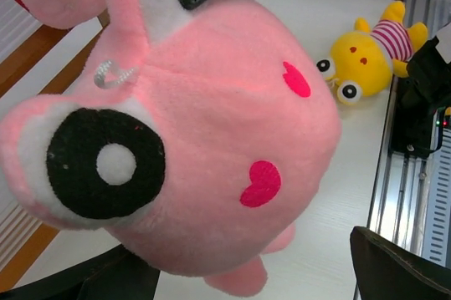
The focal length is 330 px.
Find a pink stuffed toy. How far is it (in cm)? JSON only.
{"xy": [191, 141], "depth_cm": 9.0}
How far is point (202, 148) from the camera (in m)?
0.091
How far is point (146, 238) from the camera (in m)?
0.096
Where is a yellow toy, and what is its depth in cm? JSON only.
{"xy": [363, 60], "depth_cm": 54.1}
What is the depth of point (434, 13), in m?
0.674
